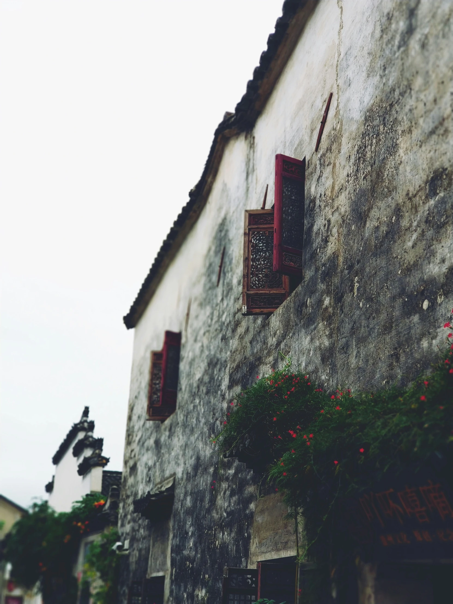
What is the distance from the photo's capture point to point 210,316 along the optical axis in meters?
9.35

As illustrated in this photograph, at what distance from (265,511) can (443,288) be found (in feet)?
9.64

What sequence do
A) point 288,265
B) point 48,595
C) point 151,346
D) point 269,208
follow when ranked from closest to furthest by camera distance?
1. point 288,265
2. point 269,208
3. point 151,346
4. point 48,595

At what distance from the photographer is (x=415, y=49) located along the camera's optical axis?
4.60 metres

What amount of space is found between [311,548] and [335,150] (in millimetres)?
3313

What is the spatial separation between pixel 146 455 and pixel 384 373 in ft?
27.0

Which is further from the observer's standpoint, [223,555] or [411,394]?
[223,555]

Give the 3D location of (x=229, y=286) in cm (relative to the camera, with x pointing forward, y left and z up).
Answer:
(865, -4, 21)

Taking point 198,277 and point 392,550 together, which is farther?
point 198,277

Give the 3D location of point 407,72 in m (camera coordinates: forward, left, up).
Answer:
(4.66, -1.28, 1.62)

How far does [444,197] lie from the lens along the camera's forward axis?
12.9 feet

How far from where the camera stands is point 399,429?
10.6 feet

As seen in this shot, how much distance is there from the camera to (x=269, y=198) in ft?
25.0

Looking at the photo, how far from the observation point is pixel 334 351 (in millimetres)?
5125

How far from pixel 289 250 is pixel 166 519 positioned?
5336mm

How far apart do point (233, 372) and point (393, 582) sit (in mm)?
4170

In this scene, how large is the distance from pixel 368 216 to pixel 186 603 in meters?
5.48

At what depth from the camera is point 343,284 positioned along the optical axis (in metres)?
5.16

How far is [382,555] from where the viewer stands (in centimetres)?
374

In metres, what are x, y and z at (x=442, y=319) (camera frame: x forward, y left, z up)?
(3.78, -1.23, -0.10)

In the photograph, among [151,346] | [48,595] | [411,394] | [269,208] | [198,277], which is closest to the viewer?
[411,394]

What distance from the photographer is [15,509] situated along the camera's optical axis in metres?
10.5

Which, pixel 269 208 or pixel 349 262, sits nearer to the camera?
pixel 349 262
